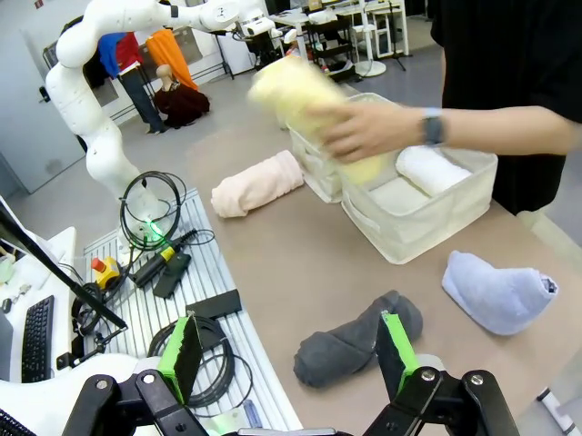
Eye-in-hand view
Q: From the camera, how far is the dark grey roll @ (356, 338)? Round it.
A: 46 centimetres
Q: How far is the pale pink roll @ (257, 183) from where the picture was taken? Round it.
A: 77 centimetres
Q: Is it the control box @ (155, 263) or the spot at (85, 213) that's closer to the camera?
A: the control box @ (155, 263)
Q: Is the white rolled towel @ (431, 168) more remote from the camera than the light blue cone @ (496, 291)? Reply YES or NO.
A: YES
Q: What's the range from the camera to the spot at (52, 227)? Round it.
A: 271 centimetres
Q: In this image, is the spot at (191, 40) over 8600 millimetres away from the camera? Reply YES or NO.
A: NO
